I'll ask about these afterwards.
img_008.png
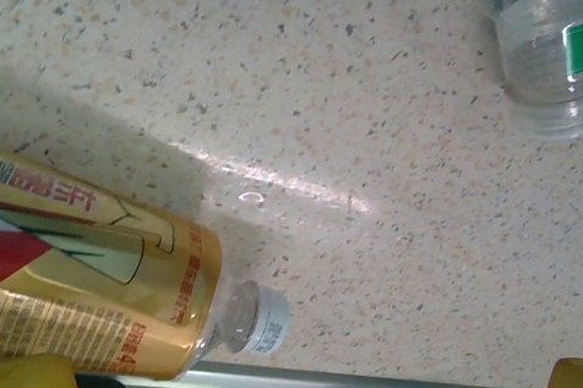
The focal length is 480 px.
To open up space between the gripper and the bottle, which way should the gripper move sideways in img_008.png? Right
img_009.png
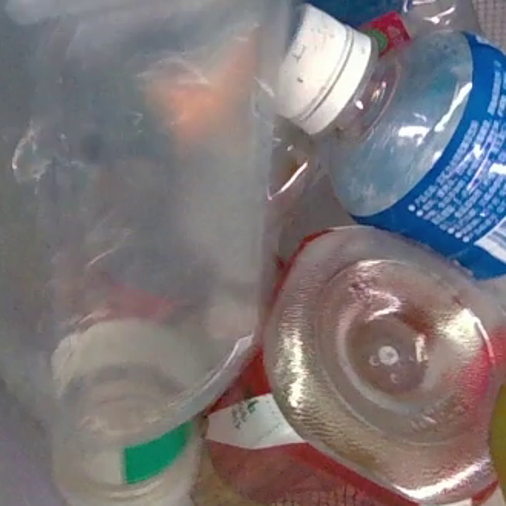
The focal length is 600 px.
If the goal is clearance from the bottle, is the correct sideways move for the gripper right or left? Left
